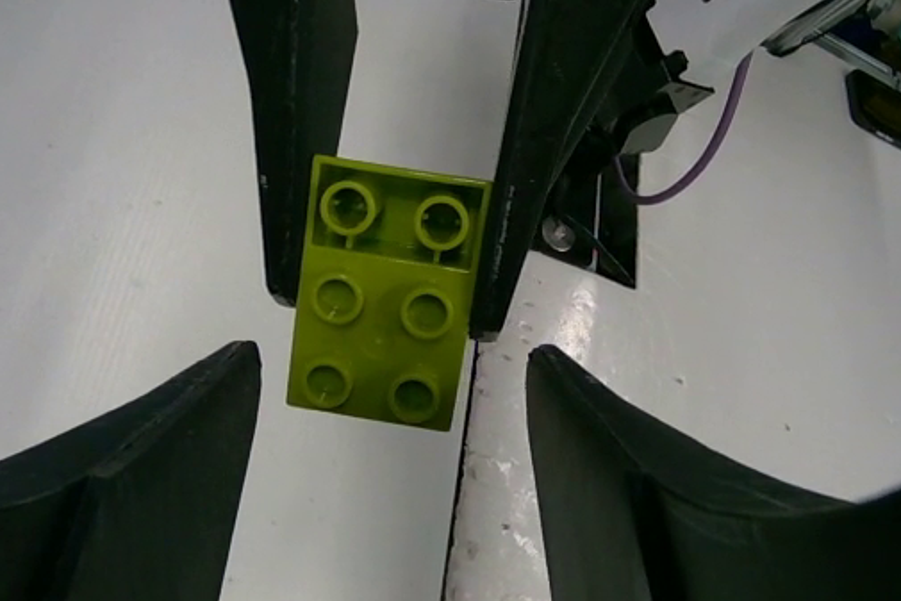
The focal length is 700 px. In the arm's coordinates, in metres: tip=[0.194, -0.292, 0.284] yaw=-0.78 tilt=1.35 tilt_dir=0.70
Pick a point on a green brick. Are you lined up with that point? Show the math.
Green brick: pixel (391, 254)
Spot straight below the gripper: (388, 357)
Offset right in the image ≈ -0.012 m
Offset up in the image ≈ 0.006 m
Image right, in the arm's axes = (cos(yaw), sin(yaw)) = (cos(-0.78), sin(-0.78)) = (0.711, -0.703)
Image up, in the arm's axes = (-sin(yaw), cos(yaw)) = (0.703, 0.711)
Move = offset right × image right + offset up × image up = -0.012 × (0.711, -0.703) + 0.006 × (0.703, 0.711) = (-0.004, 0.013) m
Target = tip + move = (0.194, -0.292) + (-0.004, 0.013) = (0.190, -0.279) m
Length of the move = √((-0.004)² + 0.013²) = 0.014 m
Lined up (within 0.02 m)? 0.014 < 0.02, so yes
